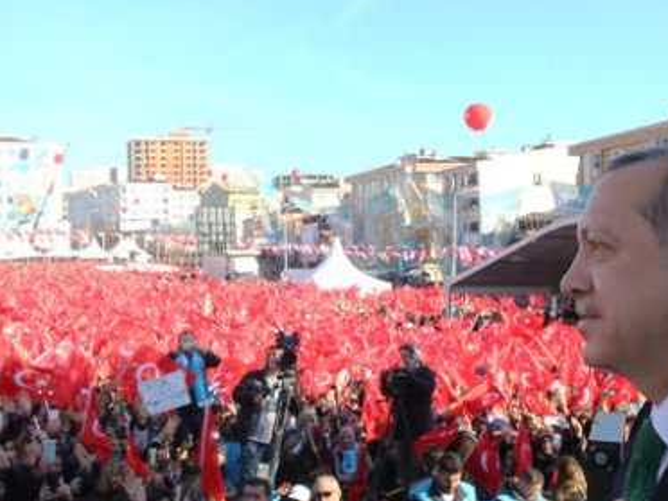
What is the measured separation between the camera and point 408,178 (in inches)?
2991

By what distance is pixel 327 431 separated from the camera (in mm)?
9250

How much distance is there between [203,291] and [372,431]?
19162mm

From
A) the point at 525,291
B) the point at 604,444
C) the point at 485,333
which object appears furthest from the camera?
the point at 525,291

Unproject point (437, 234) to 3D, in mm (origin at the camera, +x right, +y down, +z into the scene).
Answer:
(6316, -990, 61769)

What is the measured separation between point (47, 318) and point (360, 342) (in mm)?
8383

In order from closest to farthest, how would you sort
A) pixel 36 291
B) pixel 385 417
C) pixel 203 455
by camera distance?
pixel 203 455 < pixel 385 417 < pixel 36 291

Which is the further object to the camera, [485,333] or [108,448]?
[485,333]

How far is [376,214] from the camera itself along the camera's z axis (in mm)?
77566

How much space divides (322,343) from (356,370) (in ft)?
4.49

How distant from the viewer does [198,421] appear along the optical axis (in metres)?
9.72

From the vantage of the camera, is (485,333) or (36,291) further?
(36,291)

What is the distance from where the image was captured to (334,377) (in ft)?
40.9

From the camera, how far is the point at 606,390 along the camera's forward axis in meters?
11.2

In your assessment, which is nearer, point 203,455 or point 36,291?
point 203,455

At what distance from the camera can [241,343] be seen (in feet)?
47.7

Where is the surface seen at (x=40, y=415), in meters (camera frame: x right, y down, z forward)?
(-2.96, 1.66, 10.09)

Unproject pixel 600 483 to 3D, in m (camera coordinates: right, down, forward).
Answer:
(2.09, 1.83, 7.97)

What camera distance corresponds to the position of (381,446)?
352 inches

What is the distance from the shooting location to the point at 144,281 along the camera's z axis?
3737cm

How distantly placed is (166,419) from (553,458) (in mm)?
3726

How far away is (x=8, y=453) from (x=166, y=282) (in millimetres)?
26510

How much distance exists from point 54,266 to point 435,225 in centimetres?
2291
